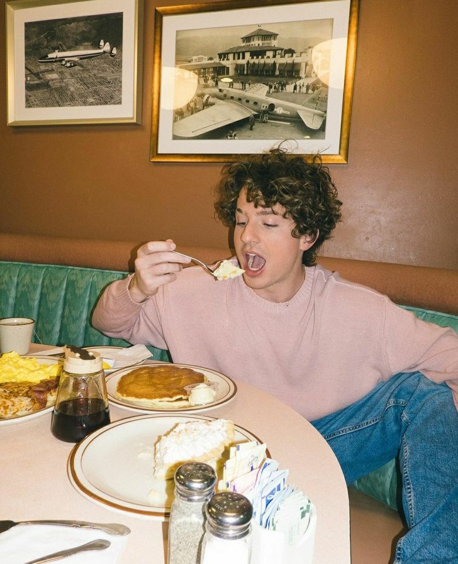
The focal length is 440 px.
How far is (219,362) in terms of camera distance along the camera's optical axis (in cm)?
171

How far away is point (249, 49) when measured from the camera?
230 cm

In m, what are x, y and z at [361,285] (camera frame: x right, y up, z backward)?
(0.52, -0.01, -1.72)

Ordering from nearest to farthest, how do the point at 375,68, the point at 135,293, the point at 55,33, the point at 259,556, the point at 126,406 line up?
the point at 259,556
the point at 126,406
the point at 135,293
the point at 375,68
the point at 55,33

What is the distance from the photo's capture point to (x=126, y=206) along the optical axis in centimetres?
265

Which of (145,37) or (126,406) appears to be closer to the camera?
(126,406)

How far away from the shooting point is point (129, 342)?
204cm

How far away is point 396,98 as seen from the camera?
216cm

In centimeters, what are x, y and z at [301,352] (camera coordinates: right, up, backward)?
(27, -26, -164)

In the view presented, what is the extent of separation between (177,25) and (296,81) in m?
0.76

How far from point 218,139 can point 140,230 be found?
2.32 ft

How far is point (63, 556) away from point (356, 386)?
1226 mm

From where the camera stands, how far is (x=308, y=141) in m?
2.26

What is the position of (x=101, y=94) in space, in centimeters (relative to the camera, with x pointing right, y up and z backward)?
(-75, 110, -257)

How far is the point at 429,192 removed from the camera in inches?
85.0

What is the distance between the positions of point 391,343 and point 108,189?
1.89 metres

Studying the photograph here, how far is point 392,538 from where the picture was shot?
50.0 inches

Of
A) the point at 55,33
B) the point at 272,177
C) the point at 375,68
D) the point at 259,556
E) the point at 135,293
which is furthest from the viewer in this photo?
the point at 55,33

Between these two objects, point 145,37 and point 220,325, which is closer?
point 220,325

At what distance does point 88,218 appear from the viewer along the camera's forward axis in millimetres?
2730

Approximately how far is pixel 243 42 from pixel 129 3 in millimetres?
718

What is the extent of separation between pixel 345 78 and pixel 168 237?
50.1 inches

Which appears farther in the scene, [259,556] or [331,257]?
[331,257]
